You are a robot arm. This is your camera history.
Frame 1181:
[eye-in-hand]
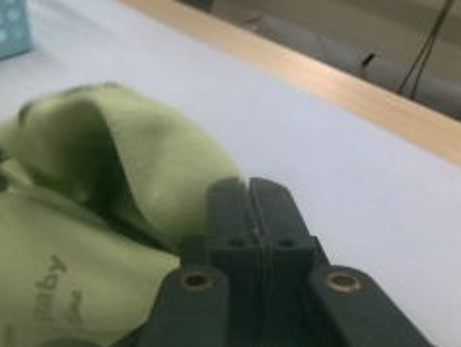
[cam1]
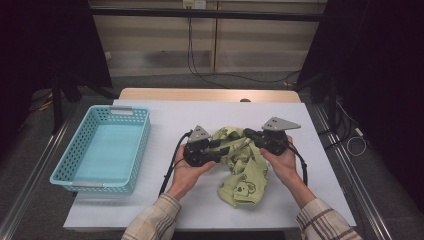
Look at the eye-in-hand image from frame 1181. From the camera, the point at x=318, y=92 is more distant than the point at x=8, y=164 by 0.283 m.
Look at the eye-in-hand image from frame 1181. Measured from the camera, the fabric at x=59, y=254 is 0.117 m away.
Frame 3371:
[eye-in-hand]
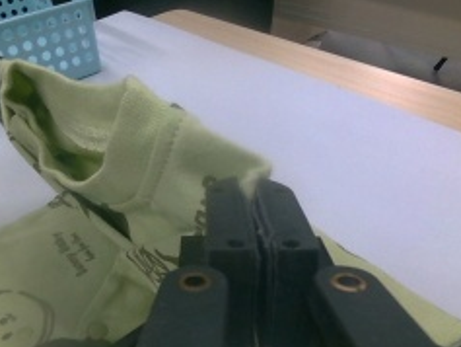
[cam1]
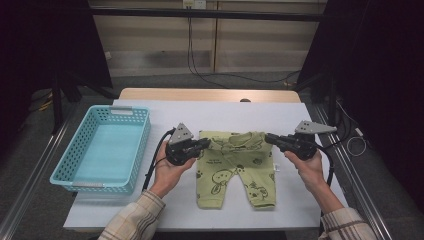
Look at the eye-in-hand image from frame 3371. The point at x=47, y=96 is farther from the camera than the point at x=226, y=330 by 0.111 m.
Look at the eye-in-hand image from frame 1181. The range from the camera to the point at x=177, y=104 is 0.347 m.
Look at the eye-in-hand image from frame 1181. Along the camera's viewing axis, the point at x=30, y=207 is 0.134 m out.
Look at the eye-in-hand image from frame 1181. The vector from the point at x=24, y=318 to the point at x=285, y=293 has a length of 0.079 m.
